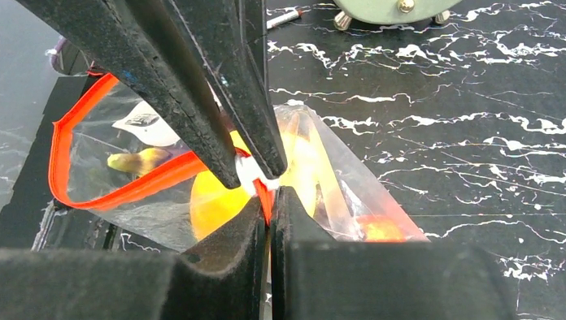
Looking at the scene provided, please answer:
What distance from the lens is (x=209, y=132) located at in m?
0.099

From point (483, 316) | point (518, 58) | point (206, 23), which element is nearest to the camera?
point (483, 316)

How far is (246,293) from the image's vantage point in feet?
0.267

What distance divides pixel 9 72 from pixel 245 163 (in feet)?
1.765

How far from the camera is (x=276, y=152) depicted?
0.347 feet

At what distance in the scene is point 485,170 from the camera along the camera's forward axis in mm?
399

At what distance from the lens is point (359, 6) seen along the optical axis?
1.539ft

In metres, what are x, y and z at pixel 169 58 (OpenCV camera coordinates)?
(-0.028, -0.025, 0.087)

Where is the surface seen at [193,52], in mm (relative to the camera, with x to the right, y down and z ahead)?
(-21, -25, 82)

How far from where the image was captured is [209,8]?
0.250 ft

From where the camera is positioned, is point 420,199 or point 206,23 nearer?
point 206,23

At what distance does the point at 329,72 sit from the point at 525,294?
335 mm

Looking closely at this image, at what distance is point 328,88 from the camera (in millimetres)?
465

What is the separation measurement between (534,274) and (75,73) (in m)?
0.599

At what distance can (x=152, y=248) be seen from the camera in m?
0.359

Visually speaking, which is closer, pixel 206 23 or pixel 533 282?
pixel 206 23

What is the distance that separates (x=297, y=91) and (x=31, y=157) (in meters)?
0.328

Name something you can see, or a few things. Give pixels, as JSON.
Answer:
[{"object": "zipper", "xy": [138, 182]}, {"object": "bag", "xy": [337, 172]}, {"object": "pepper", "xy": [211, 201]}]
